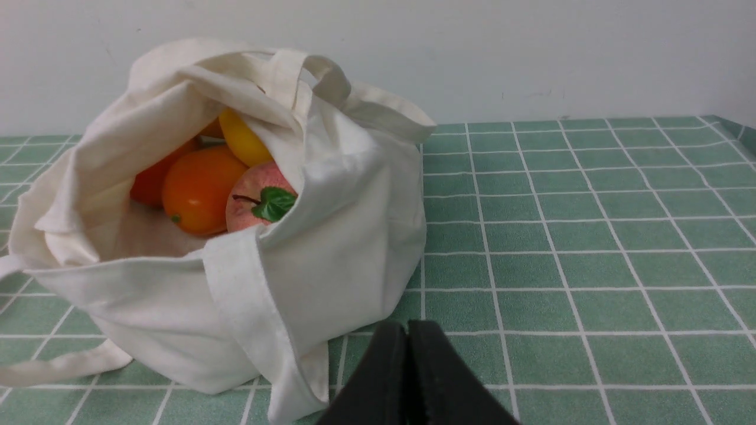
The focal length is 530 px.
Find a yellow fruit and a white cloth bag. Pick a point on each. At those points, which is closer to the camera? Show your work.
Yellow fruit: at (243, 140), depth ≈ 37.2 cm
White cloth bag: at (224, 307), depth ≈ 22.3 cm
Depths: 22.3 < 37.2
Closer: white cloth bag
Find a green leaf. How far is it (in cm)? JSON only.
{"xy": [276, 198], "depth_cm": 34.3}
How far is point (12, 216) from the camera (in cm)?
48.8
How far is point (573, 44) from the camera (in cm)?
52.3
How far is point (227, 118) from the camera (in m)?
0.365
